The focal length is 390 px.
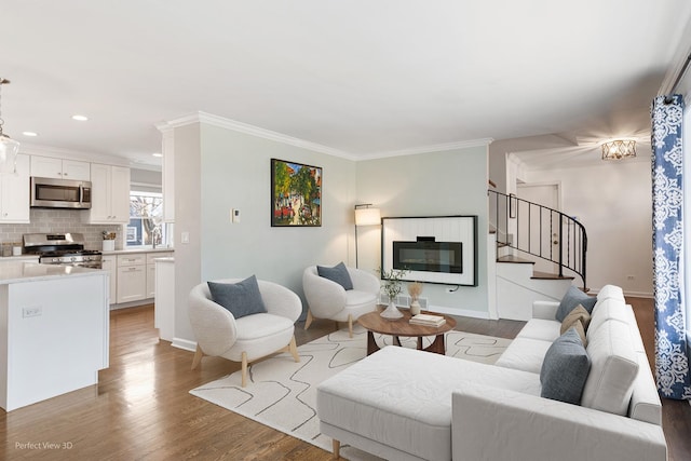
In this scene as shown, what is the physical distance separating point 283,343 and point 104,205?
4.64 meters

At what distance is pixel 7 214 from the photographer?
537 cm

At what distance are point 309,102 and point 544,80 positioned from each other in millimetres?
2015

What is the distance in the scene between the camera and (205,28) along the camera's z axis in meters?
2.33

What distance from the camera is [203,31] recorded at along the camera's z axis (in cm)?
236

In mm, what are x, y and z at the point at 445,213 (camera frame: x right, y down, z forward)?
(1436, -248, 5664)

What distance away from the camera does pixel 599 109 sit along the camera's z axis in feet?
13.1

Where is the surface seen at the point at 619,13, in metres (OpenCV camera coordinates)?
(1.52, -1.21, 2.19)

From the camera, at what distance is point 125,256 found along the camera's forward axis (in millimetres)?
6316

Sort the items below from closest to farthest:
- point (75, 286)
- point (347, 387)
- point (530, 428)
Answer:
point (530, 428)
point (347, 387)
point (75, 286)

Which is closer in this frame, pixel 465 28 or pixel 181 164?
pixel 465 28

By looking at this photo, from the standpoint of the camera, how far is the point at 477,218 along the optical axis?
5410 millimetres

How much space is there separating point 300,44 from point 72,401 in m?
3.04

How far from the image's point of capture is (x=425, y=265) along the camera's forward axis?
229 inches

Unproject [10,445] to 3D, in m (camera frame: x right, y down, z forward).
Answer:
(-1.97, 1.26, 2.31)

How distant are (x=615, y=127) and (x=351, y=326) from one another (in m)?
4.00

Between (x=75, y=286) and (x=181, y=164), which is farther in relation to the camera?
(x=181, y=164)

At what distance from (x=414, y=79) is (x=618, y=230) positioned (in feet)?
19.9

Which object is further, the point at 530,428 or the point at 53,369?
the point at 53,369

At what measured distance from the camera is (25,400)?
283 centimetres

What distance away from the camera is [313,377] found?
330 cm

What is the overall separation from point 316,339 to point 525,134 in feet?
11.9

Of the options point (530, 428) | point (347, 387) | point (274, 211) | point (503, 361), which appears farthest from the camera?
point (274, 211)
